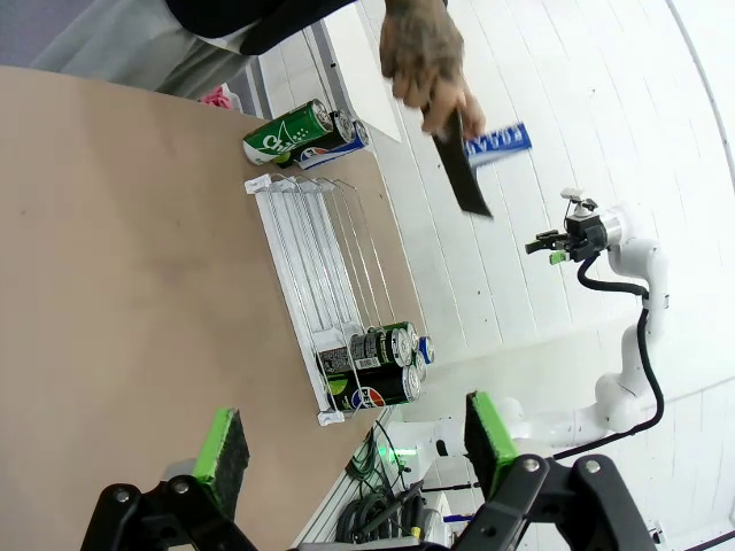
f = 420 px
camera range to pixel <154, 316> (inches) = 14.6
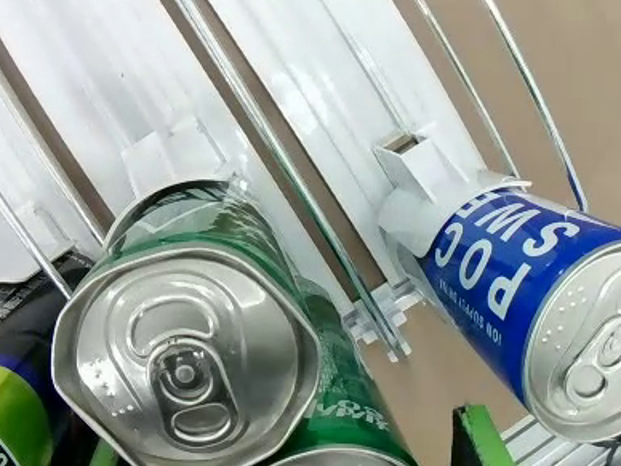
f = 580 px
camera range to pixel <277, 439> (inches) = 4.3
